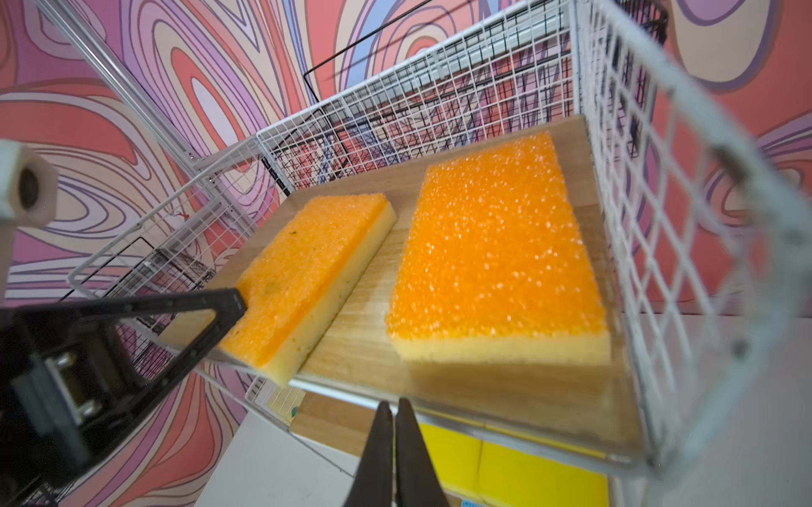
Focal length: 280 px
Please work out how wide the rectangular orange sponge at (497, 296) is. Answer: 0.071 meters.
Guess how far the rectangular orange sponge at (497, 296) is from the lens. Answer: 0.095 meters.
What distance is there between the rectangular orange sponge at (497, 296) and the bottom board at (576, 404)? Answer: 0.035 meters.
